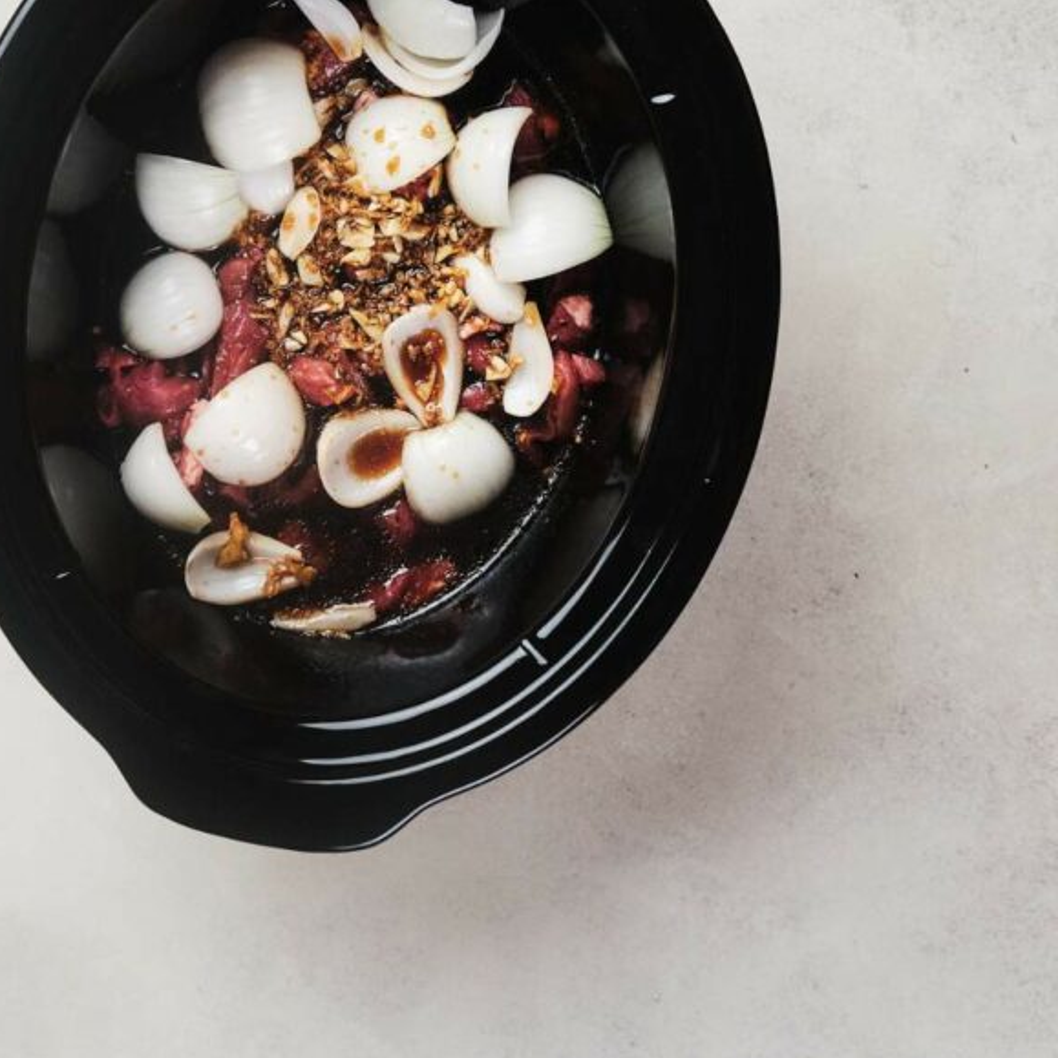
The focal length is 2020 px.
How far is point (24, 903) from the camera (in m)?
0.756
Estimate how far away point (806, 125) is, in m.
0.735
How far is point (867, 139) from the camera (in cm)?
73.7
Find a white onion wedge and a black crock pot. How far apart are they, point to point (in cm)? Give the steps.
White onion wedge: pixel (256, 105), depth ≈ 67.8 cm
Black crock pot: pixel (126, 64), depth ≈ 64.0 cm
Difference across the image ≈ 4.0 cm
Depth difference = 67.8 - 64.0 = 3.8 cm
Total distance = √(difference across the image² + depth difference²) = √(4.0² + 3.8²) = 5.5 cm
